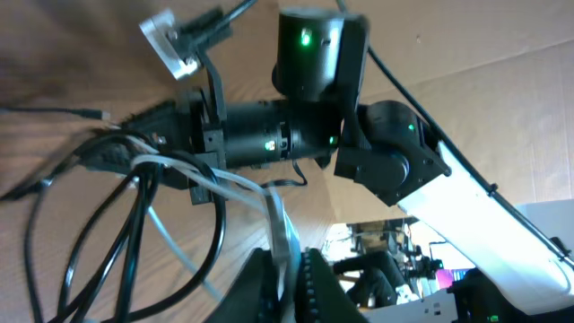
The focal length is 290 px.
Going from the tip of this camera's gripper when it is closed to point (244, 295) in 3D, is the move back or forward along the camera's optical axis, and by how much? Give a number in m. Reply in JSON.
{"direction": "back", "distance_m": 0.031}

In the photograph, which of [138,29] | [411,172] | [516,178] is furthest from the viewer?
[516,178]

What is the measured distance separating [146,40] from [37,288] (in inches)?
13.06

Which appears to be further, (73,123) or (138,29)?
(138,29)

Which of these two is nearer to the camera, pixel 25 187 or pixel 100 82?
pixel 25 187

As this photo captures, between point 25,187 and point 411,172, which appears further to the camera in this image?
point 25,187

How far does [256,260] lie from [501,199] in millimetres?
255

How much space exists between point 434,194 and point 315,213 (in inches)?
25.91

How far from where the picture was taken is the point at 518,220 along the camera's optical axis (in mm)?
249

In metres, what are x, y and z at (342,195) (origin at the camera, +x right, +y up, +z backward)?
(0.182, -0.115, -1.004)

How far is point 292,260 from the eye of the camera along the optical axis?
0.09 metres

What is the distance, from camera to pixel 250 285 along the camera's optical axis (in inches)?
2.71

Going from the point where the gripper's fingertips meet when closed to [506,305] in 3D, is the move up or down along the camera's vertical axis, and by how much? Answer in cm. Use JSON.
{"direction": "down", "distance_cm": 11.8}

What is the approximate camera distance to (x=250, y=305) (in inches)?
2.42

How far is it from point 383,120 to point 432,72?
2.253 ft

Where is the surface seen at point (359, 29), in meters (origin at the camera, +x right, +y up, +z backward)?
(0.047, 0.089, -0.195)

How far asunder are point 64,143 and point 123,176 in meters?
0.07

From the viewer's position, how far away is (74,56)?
326 mm

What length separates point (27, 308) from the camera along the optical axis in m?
0.26

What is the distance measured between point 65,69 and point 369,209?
2.905 feet

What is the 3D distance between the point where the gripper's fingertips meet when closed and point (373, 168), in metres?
0.14

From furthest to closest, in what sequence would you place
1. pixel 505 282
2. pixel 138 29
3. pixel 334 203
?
pixel 334 203, pixel 138 29, pixel 505 282

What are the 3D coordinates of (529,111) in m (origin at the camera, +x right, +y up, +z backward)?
(0.624, 0.130, -0.749)

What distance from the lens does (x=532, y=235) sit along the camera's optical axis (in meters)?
0.25

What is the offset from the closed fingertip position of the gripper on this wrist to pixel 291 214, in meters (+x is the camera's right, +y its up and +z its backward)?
(0.005, -0.099, -0.638)

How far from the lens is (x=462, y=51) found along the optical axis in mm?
760

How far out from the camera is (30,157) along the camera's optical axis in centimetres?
27.3
